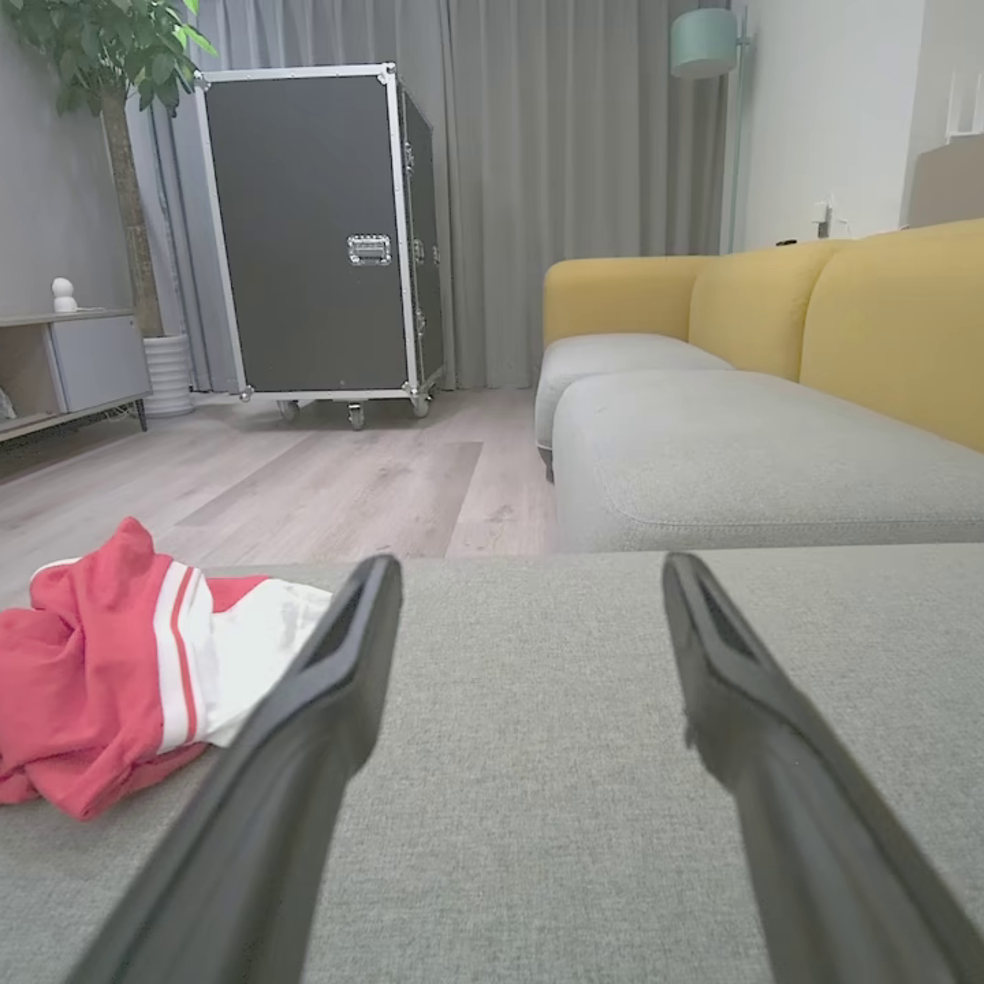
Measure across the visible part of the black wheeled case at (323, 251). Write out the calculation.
True size ≈ 116.9 cm
Opposite edges: (310, 67), (334, 401)
Apparent size = √((334 - 310)² + (401 - 67)²) = 335 px
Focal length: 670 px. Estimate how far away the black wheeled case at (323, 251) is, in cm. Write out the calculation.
Depth = focal length × true size / apparent size = 670 × 116.9 / 335 = 233.8 cm
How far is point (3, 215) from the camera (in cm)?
239.6
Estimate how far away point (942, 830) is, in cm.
24.1
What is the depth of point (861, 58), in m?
1.94
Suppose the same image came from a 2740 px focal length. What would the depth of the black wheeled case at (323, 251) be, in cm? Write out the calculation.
Depth = focal length × true size / apparent size = 2740 × 116.9 / 335 = 956.1 cm
